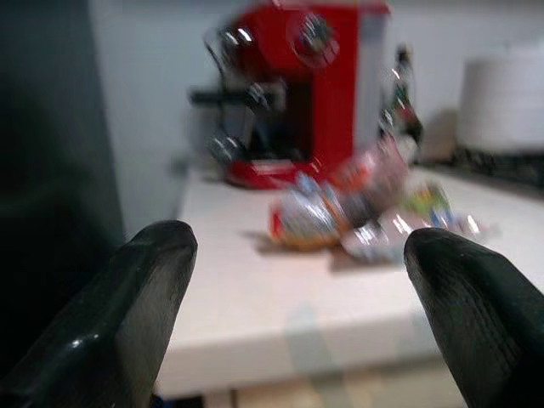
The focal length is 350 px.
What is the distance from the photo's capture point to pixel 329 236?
0.927ft

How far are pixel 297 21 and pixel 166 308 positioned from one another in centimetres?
47.9

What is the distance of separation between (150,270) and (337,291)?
0.644 feet

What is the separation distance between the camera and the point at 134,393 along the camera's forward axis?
0.219 feet

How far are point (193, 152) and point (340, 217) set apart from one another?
51.6 cm

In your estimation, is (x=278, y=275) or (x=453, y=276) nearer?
(x=453, y=276)

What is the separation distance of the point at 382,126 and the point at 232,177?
0.30 meters

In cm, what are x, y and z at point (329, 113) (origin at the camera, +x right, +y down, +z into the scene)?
(8.3, -13.9, 52.4)

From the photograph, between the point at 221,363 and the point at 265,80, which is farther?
the point at 265,80

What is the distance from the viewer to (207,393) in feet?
0.68

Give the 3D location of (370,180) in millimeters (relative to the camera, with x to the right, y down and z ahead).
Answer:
(75, -19, 273)

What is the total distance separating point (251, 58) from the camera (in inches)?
19.60

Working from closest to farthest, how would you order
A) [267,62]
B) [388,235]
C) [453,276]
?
[453,276] < [388,235] < [267,62]

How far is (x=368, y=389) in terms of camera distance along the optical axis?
0.24 metres

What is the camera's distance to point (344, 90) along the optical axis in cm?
51.8

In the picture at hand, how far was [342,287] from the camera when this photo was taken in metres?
0.25

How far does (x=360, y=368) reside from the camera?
229mm
